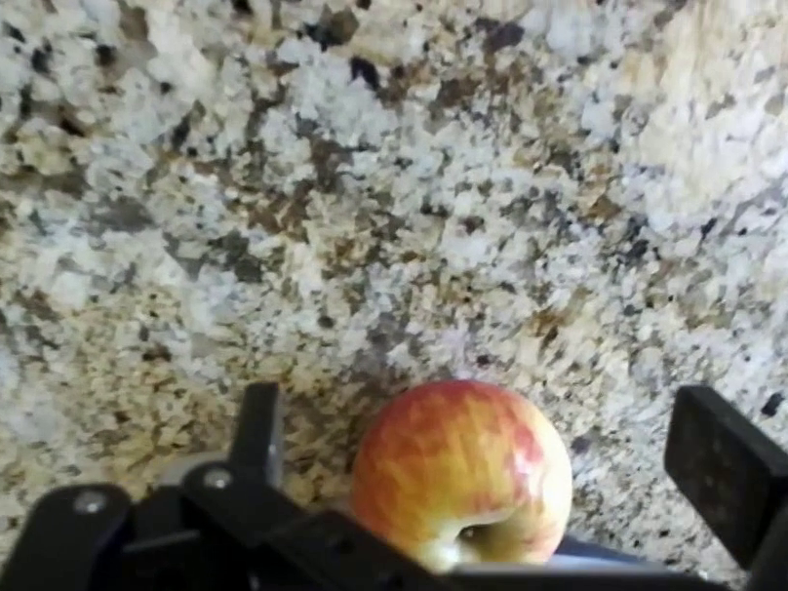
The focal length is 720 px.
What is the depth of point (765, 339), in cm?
31.1
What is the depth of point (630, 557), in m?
0.359
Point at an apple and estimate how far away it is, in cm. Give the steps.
Position in the image: (459, 495)
Edge pixels: (352, 476), (571, 476)
Span in pixels = 571 − 352 = 219 px
Actual span ≈ 7.8 cm
Depth = focal length × actual span / span in pixels = 720 × 7.8 / 219 = 25.6 cm
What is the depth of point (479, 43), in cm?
23.9
